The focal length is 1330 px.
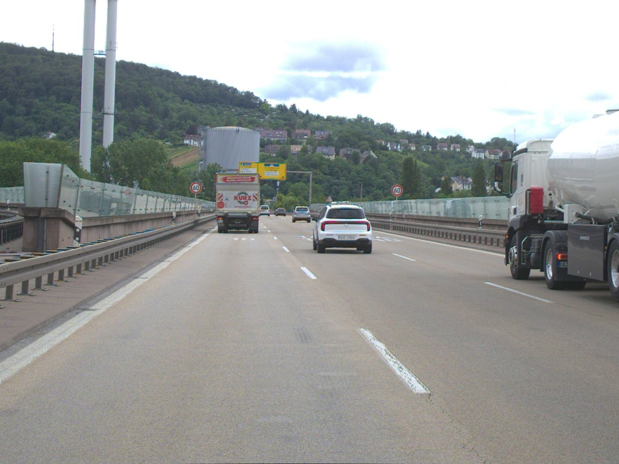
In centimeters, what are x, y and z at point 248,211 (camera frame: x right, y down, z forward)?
(-353, -119, 7614)

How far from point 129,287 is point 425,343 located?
34.9 feet

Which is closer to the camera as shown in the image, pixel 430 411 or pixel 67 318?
pixel 430 411

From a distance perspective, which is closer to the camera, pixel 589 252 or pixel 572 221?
pixel 589 252

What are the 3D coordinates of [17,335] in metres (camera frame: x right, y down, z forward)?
(-3.21, 1.14, 14.55)

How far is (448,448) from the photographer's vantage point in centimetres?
850

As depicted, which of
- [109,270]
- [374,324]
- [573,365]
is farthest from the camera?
[109,270]

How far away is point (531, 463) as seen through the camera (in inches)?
314

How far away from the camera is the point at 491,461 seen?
26.4 feet

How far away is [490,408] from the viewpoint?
33.4ft

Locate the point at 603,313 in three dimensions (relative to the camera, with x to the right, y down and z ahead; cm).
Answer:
(436, 121, 1976)

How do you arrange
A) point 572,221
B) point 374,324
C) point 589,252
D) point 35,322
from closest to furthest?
1. point 35,322
2. point 374,324
3. point 589,252
4. point 572,221

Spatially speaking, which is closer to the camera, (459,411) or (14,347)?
(459,411)

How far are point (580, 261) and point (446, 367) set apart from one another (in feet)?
40.3

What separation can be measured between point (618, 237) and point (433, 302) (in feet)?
10.3

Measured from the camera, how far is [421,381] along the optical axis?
11.7 meters

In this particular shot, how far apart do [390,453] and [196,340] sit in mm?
6936

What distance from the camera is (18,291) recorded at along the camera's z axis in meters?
19.0

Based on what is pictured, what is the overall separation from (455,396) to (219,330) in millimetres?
6119

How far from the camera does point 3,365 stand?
490 inches

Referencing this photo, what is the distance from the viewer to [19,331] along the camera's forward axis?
49.2 ft

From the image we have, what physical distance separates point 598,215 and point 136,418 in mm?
15170

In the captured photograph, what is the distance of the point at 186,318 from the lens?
59.6 feet
